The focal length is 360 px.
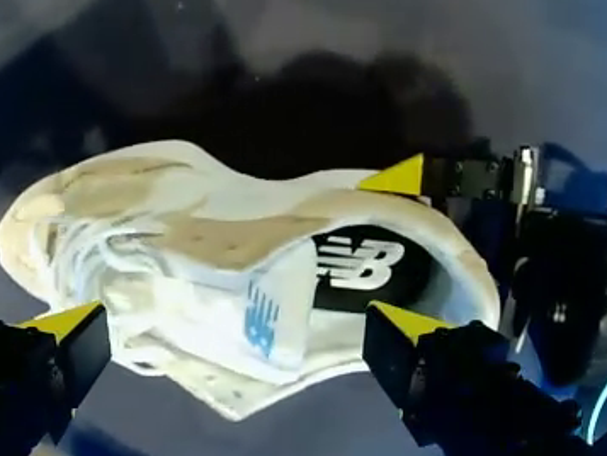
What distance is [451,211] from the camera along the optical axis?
23.9cm

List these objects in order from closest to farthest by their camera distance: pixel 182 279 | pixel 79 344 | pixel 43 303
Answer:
pixel 79 344
pixel 182 279
pixel 43 303

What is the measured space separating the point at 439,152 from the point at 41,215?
0.806 feet

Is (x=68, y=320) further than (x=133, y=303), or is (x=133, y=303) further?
(x=133, y=303)

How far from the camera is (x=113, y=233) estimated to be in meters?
0.138

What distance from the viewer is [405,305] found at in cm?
20.6

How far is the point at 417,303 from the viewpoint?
205 mm

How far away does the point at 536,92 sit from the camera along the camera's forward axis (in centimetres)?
21.9

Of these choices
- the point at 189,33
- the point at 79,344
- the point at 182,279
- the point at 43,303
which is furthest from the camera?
the point at 43,303

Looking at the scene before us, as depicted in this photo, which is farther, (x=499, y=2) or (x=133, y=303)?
(x=499, y=2)

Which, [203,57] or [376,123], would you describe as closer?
[203,57]

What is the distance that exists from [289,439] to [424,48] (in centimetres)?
34.1

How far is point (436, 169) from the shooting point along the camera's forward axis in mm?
175

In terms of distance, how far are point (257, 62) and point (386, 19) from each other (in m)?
0.089

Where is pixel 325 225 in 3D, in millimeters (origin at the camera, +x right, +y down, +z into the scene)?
(9, -1, 139)

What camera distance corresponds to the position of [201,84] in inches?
7.92

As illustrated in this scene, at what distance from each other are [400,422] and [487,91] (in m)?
0.294

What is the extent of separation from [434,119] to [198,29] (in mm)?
163

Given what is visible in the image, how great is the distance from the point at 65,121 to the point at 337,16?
0.647 ft

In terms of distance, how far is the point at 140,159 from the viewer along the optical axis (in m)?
0.186

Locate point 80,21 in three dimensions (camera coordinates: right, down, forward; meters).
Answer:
(-0.147, -0.137, 0.178)

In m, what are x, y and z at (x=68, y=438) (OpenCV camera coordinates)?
(-0.253, 0.264, 0.304)

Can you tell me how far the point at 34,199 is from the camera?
163 mm
